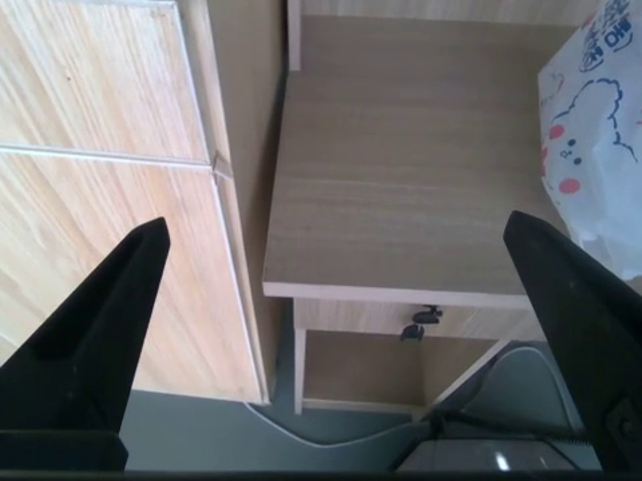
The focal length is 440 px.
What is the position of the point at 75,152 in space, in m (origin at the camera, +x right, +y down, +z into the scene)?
(-0.199, -0.071, 0.347)

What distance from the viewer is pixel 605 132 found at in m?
0.409

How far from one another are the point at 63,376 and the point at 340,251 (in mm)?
372

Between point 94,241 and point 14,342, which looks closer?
point 94,241

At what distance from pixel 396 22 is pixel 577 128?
0.369 metres

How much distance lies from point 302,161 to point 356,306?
17.5cm

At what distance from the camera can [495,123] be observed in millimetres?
572

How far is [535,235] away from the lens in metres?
0.119

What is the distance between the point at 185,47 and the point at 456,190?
0.337 meters

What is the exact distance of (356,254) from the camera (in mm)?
442

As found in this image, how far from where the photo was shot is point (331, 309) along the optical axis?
0.492m

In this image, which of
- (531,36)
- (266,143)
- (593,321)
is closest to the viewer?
(593,321)

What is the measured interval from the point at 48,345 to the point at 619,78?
0.488 m

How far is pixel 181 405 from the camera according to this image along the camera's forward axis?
40.35 inches

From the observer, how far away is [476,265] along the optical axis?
446mm

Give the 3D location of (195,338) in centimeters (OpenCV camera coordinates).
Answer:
(-19.2, 15.1, 66.5)

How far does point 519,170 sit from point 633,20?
0.167 m

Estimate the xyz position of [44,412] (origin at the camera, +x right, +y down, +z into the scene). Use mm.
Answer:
(-46, 29, 71)

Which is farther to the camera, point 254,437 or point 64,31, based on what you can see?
point 254,437

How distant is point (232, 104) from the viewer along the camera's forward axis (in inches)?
13.80

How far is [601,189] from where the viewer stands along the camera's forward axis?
39.7 cm

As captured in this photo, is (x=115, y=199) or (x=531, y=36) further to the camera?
(x=531, y=36)

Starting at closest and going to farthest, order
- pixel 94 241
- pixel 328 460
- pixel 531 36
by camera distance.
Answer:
pixel 94 241 → pixel 531 36 → pixel 328 460
